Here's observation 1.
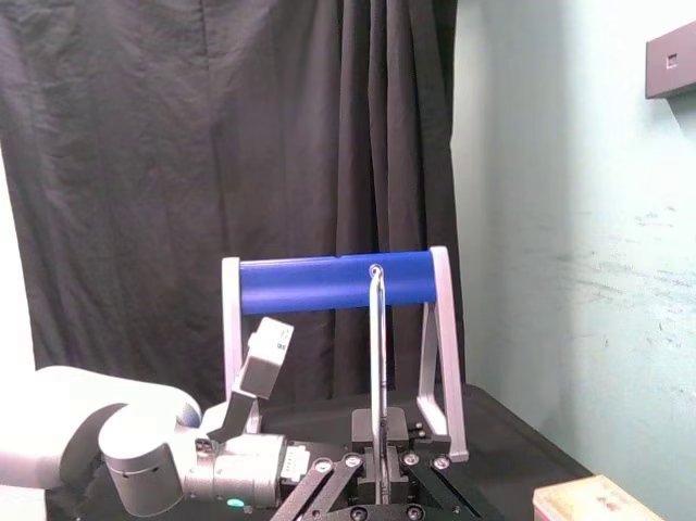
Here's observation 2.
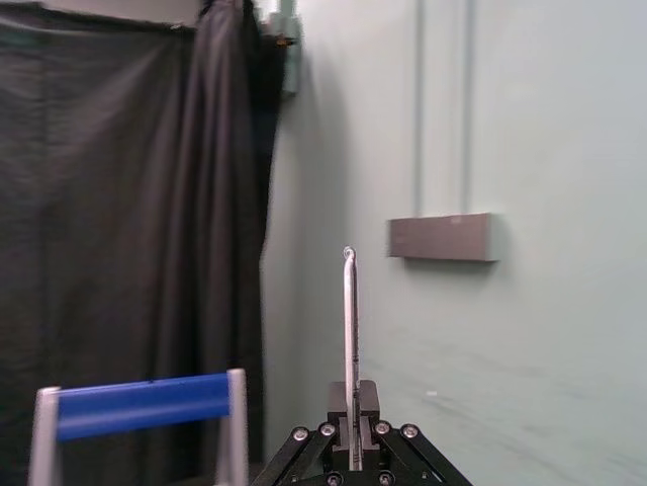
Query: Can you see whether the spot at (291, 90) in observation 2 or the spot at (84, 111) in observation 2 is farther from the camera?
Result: The spot at (291, 90) in observation 2 is farther.
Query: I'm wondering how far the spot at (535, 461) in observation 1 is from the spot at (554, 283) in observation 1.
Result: ~521mm
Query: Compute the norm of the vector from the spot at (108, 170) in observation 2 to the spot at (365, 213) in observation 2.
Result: About 804mm, straight-line.
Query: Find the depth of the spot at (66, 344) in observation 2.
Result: The depth is 1185mm.
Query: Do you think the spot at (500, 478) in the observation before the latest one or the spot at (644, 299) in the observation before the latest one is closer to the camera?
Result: That's the spot at (500, 478) in the observation before the latest one.
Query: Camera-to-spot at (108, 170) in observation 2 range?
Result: Approximately 1217mm.
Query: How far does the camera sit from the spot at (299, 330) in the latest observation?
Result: Roughly 1360mm from the viewpoint.
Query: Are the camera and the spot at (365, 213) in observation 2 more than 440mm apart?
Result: Yes
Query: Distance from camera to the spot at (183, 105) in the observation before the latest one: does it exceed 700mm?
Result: Yes
